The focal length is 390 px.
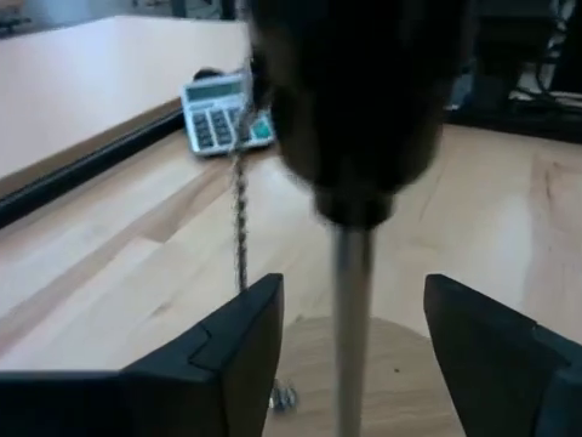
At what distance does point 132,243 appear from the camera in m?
0.340

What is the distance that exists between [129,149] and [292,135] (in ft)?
1.499

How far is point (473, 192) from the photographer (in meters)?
0.367

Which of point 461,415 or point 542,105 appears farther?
point 542,105

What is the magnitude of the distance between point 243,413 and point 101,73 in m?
0.833

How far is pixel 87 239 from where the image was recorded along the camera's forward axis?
348mm

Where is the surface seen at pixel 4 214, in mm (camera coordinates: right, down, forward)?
(-259, -4, 374)

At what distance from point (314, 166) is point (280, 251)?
0.252 metres

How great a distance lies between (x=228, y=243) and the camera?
0.331 metres

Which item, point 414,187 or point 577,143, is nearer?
point 414,187

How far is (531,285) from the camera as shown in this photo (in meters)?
0.267

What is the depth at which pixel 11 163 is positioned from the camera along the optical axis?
466mm

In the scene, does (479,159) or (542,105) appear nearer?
(479,159)

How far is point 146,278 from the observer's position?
30.4 cm

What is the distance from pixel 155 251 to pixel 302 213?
12.8 centimetres

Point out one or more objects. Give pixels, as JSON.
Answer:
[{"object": "rod", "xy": [351, 328]}, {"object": "pull chain", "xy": [240, 219]}]

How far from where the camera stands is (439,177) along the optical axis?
39.2 cm

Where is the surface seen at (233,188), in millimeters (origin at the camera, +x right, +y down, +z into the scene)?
(-57, -30, 402)
